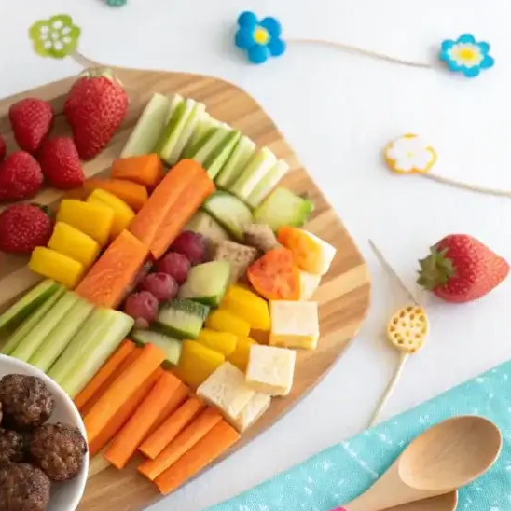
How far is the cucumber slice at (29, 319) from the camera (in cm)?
83.5
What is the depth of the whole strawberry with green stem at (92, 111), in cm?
86.4
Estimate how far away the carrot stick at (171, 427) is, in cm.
81.6
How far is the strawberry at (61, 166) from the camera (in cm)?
85.8
